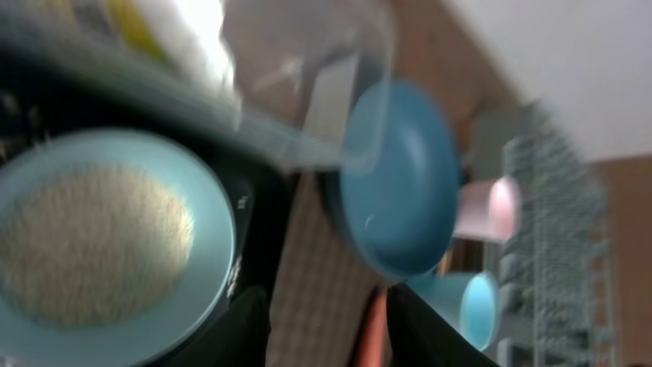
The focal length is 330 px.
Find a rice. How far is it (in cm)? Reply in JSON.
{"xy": [96, 233], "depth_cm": 19.1}
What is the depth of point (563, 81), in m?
0.674
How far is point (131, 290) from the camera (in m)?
0.207
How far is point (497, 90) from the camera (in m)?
0.659
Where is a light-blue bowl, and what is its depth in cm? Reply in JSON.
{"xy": [127, 343], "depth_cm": 19.8}
